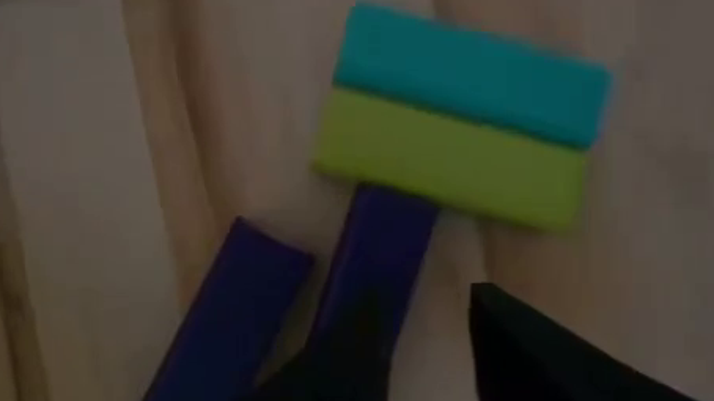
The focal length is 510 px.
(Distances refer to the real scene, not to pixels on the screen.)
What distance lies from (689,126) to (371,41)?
0.101 m

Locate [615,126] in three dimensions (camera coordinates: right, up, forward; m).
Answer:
(0.079, 0.023, 0.152)

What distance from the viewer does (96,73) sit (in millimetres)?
155

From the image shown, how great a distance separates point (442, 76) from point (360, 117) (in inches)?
0.97

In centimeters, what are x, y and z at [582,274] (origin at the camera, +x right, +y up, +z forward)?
(6.9, -2.3, 15.2)

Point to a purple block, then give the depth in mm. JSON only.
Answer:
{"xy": [379, 252], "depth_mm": 139}

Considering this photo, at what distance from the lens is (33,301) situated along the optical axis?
155 millimetres

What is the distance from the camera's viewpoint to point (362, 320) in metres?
0.085

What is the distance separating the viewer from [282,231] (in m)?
0.153

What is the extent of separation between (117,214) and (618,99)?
155 mm

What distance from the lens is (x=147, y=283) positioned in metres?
0.154

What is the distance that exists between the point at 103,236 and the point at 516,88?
12.7cm

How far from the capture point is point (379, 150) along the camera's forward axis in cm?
13.8

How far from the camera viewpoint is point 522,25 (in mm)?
153

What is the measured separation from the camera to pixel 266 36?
154 millimetres

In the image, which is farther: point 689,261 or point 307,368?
point 689,261

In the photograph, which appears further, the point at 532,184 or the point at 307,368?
the point at 532,184
